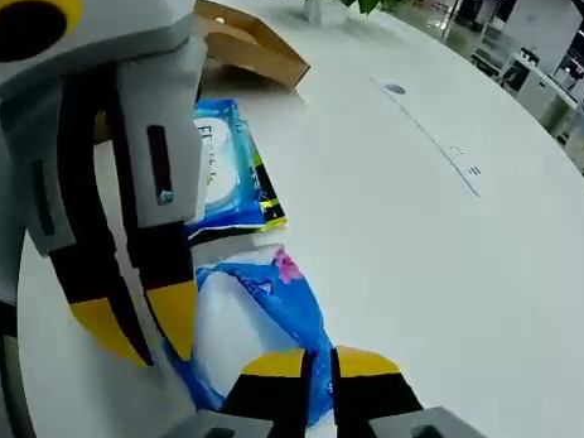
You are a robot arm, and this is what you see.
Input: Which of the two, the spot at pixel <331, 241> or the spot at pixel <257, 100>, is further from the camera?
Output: The spot at pixel <257, 100>.
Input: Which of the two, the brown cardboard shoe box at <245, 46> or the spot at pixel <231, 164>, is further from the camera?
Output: The brown cardboard shoe box at <245, 46>.
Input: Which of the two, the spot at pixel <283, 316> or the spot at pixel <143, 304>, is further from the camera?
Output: The spot at pixel <143, 304>.
